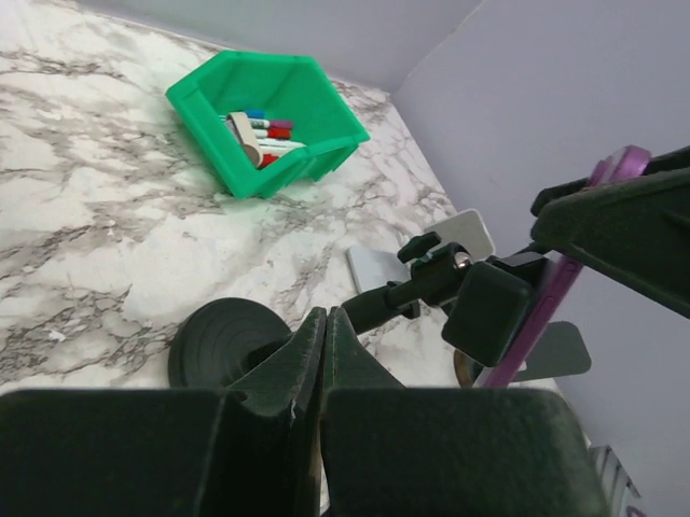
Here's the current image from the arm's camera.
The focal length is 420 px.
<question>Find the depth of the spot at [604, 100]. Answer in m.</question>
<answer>0.628 metres.</answer>
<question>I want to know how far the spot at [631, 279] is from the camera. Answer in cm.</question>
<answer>12.8 centimetres.</answer>
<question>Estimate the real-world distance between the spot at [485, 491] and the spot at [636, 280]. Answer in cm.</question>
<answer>12.6 centimetres.</answer>
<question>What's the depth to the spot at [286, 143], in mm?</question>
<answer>490 millimetres.</answer>
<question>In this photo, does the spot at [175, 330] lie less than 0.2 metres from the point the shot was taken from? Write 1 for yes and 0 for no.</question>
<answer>0</answer>
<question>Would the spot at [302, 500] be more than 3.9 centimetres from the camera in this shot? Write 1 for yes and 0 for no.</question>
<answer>1</answer>
